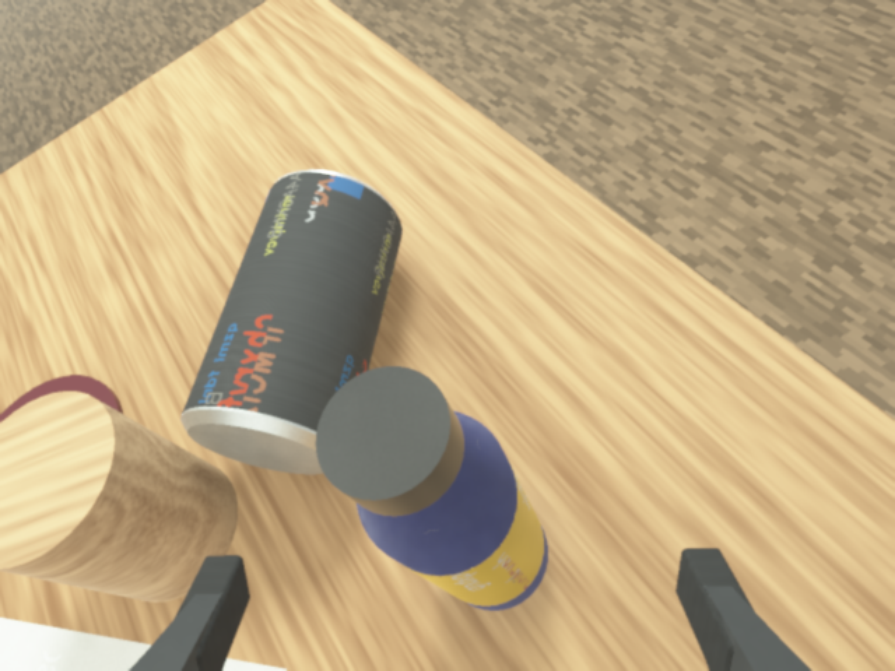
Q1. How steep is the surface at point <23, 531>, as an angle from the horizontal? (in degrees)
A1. 0

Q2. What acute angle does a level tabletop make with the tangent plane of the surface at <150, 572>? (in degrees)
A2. 90

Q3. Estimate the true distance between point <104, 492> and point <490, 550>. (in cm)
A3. 13.0

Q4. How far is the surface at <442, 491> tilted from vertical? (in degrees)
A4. 5

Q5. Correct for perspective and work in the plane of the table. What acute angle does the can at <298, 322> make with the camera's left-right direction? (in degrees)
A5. 80

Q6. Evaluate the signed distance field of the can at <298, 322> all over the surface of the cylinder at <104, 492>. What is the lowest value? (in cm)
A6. 0.7

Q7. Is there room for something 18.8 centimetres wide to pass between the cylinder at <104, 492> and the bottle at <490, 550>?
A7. No.

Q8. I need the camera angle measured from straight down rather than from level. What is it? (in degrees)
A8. 33

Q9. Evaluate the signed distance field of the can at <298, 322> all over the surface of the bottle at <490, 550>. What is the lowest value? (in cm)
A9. 4.2

